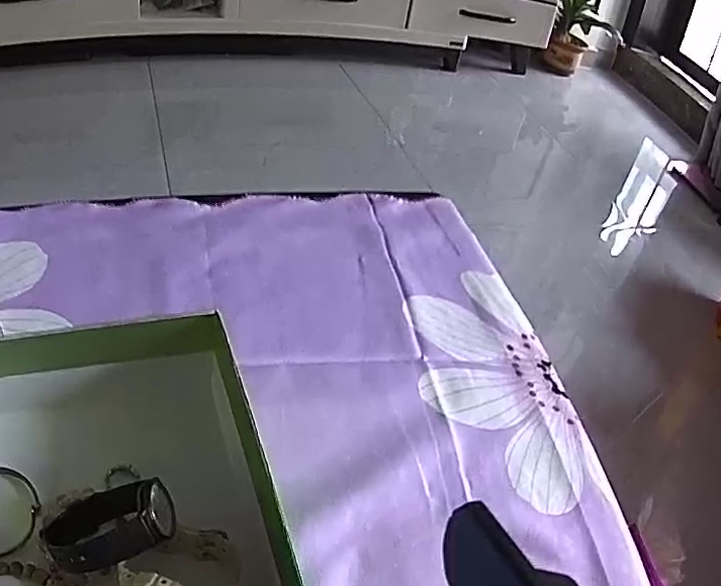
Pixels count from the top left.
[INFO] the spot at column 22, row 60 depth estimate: 1588 millimeters
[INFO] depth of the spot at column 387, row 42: 2052 millimeters
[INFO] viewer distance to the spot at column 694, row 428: 1162 millimeters
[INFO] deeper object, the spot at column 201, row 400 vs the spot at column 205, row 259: The spot at column 205, row 259
